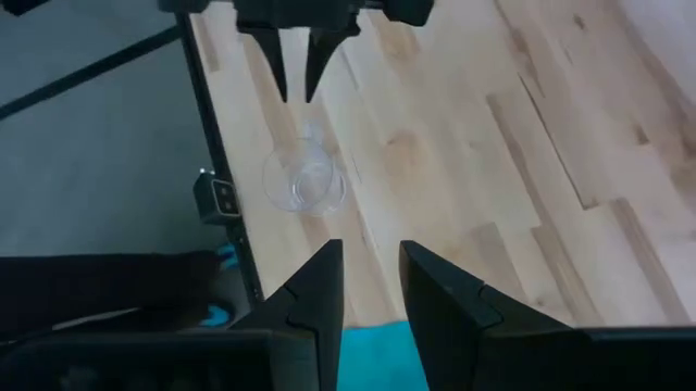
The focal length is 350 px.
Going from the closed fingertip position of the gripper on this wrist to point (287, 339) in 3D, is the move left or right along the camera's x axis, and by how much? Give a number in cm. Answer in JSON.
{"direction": "left", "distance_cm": 1.6}

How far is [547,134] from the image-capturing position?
1.268 ft

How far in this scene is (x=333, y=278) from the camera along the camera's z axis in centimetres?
7.9

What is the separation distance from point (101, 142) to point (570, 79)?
1.756 m

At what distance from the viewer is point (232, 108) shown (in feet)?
1.529

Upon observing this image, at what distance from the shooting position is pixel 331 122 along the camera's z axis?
0.437 metres

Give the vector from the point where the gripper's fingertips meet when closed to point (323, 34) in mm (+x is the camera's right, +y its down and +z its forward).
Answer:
(-27, -138, 154)

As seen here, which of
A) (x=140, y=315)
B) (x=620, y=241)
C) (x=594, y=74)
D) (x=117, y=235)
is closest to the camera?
(x=620, y=241)

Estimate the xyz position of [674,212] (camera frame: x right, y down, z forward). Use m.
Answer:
(0.329, 0.018, 0.351)

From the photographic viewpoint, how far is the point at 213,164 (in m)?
0.457

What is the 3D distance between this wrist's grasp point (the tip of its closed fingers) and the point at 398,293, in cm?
30.0

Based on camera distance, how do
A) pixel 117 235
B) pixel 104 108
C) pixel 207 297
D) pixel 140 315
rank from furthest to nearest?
pixel 104 108
pixel 117 235
pixel 207 297
pixel 140 315

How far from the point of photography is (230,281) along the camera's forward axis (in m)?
1.296

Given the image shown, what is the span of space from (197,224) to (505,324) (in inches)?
57.57

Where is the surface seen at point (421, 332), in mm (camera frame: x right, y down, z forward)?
(19, 35, 89)

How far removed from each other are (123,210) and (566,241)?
5.224 feet

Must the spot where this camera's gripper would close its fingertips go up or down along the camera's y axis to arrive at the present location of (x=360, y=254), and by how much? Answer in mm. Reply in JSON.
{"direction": "down", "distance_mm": 50}

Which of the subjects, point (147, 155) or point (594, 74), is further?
point (147, 155)

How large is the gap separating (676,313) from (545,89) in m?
0.256

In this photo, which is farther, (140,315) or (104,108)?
(104,108)

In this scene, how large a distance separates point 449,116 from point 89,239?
162.5 cm

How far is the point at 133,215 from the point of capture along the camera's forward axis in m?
1.451

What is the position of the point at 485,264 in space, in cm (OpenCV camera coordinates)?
(15.0, 7.5, 37.8)

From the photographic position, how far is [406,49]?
433mm

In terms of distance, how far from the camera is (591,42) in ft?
1.285

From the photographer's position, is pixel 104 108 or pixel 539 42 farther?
pixel 104 108

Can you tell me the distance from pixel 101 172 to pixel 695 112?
182.4 centimetres
